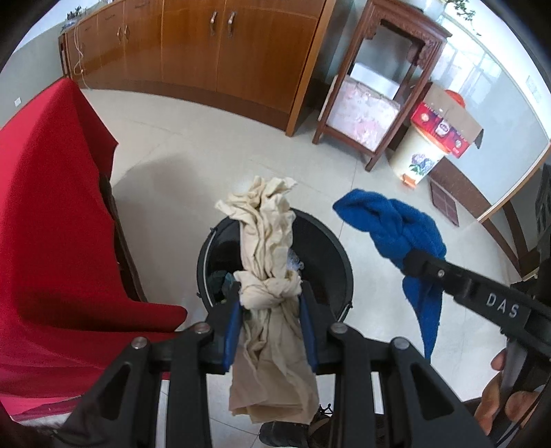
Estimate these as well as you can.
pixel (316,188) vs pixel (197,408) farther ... Pixel (316,188).
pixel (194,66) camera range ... 71.9 centimetres.
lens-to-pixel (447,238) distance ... 80.1 centimetres.
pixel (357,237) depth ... 67.7 centimetres.
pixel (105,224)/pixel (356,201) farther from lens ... Pixel (105,224).
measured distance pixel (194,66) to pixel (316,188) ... 83.0 centimetres.
